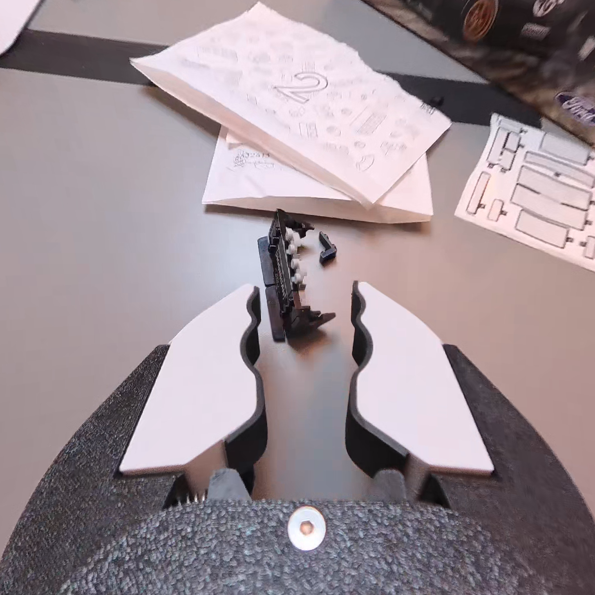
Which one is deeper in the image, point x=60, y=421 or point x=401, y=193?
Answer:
point x=401, y=193
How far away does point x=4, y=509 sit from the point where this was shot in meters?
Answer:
0.138
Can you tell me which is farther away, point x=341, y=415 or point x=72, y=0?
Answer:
point x=72, y=0
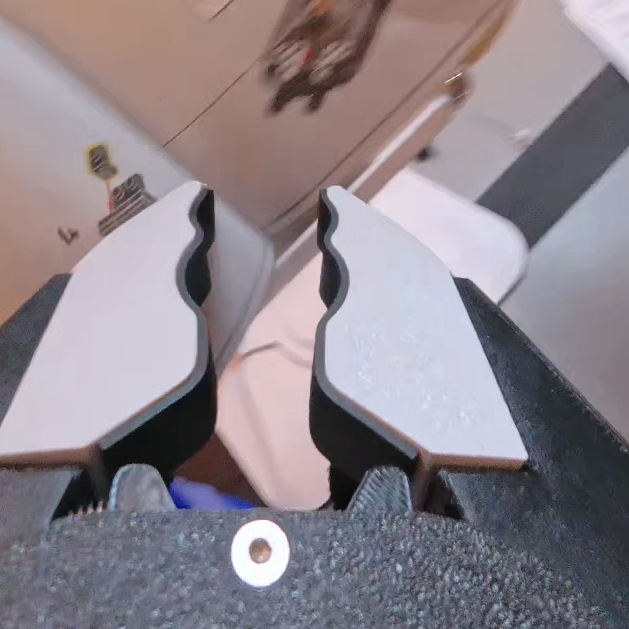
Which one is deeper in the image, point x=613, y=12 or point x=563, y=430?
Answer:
point x=613, y=12
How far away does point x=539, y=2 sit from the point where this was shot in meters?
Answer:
0.344
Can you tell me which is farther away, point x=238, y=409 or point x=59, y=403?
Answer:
point x=238, y=409
